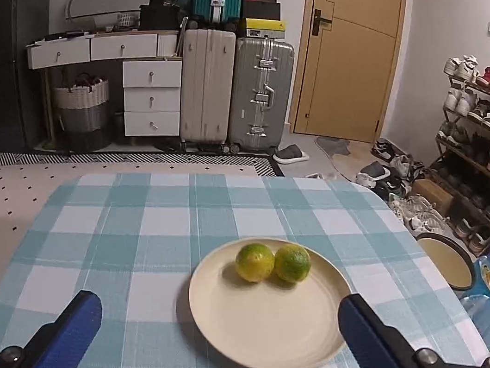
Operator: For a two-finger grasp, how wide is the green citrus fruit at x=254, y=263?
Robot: approx. 51 millimeters
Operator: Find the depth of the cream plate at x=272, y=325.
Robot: approx. 339 millimeters
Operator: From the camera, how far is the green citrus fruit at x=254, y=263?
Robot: approx. 367 millimeters
